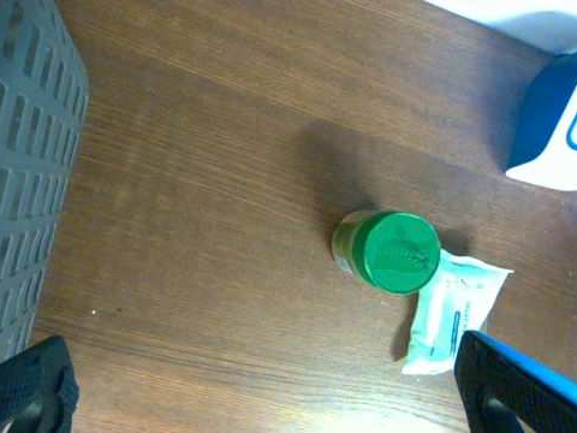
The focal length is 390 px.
please estimate depth for the point at (227,374)
a: 365.1 cm b: 170.6 cm c: 37.3 cm d: 79.7 cm
c

please estimate depth for the point at (166,368)
a: 20.7 cm b: 11.8 cm c: 36.1 cm
c

please estimate depth for the point at (174,100)
a: 10.9 cm b: 19.8 cm c: 35.8 cm d: 6.0 cm
c

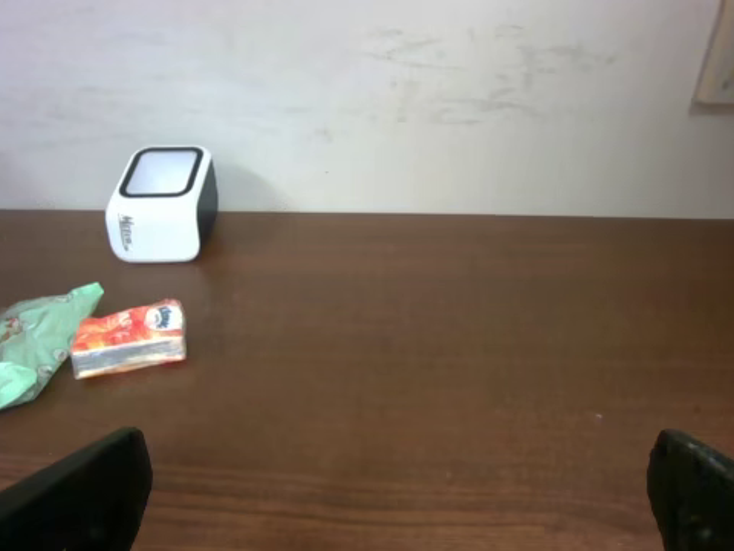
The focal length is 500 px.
please estimate depth for the point at (25,224)
a: 21.1 cm b: 62.3 cm c: 36.3 cm
b

please estimate depth for the scanner at pixel (162,202)
a: 20.7 cm b: 50.2 cm c: 32.2 cm
b

please estimate depth for the point at (361,234)
a: 57.7 cm b: 83.0 cm
a

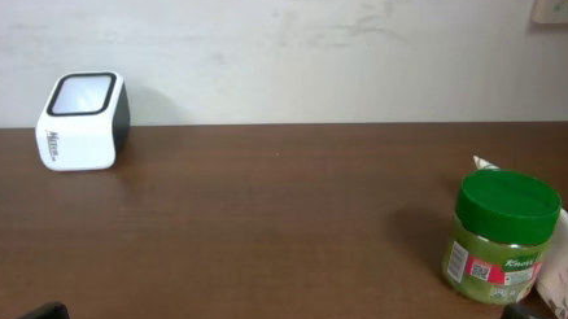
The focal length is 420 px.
please estimate depth for the white wall at pixel (320,30)
a: 88.1 cm b: 57.6 cm
b

please estimate depth for the point at (30,78)
a: 264.2 cm b: 98.8 cm c: 161.6 cm d: 60.5 cm
d

please estimate depth for the point at (34,81)
a: 39.1 cm b: 93.7 cm c: 25.3 cm d: 60.5 cm
d

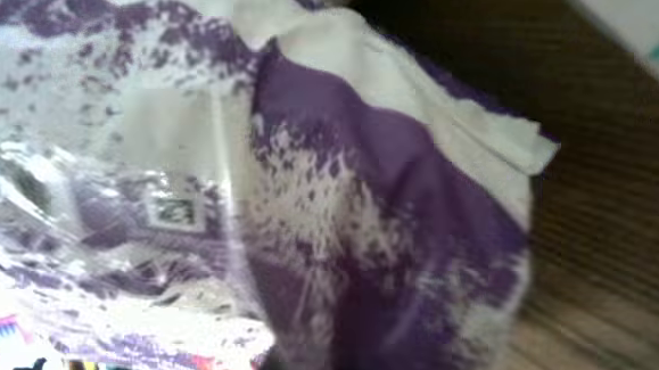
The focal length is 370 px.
please estimate depth for the point at (511,352)
a: 18.2 cm b: 67.6 cm c: 9.5 cm d: 35.1 cm
c

please estimate depth for the point at (635,261)
a: 13.8 cm b: 7.0 cm c: 3.5 cm
b

please estimate depth for the point at (561,29)
a: 13.7 cm b: 7.2 cm c: 3.7 cm
b

